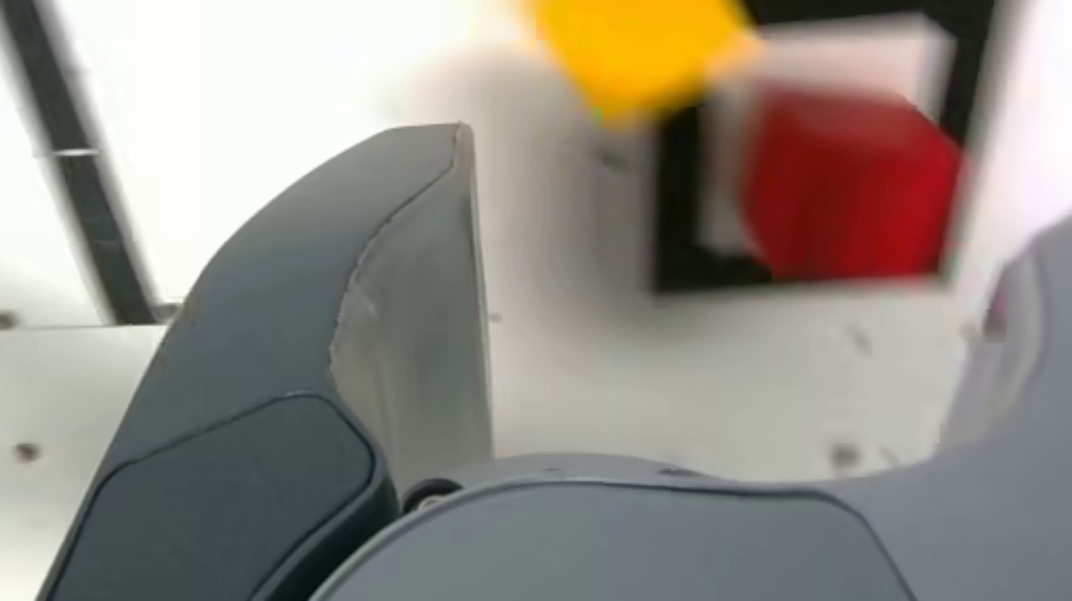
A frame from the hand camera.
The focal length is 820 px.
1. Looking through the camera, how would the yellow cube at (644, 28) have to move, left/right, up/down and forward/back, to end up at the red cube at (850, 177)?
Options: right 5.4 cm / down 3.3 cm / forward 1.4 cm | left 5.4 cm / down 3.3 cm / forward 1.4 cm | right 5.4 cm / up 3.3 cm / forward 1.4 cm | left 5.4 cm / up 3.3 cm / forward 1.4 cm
right 5.4 cm / down 3.3 cm / forward 1.4 cm
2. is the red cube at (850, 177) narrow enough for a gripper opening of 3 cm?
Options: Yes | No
No
